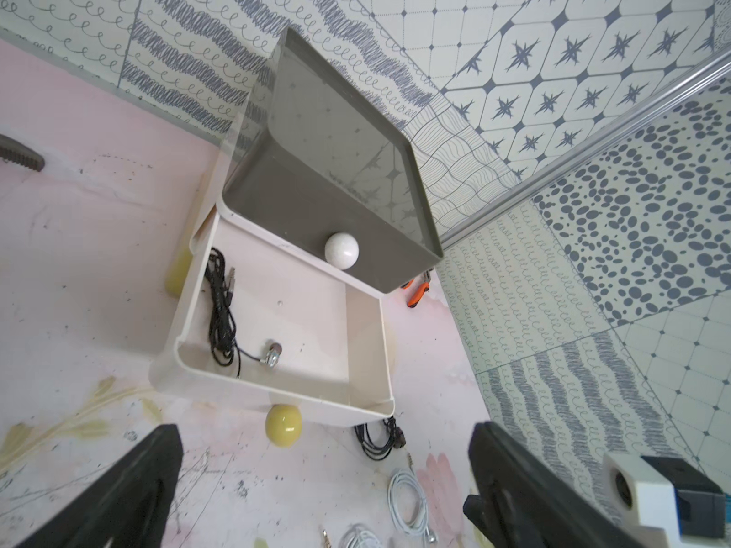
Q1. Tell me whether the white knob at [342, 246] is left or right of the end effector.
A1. right

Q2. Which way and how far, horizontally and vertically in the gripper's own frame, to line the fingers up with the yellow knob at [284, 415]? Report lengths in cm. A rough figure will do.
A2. 3 cm to the left, 11 cm down

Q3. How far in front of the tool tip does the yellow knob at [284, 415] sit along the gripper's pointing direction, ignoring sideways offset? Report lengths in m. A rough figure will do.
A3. roughly 0.10 m

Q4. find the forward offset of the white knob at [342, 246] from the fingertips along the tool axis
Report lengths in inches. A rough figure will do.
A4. roughly 7 in

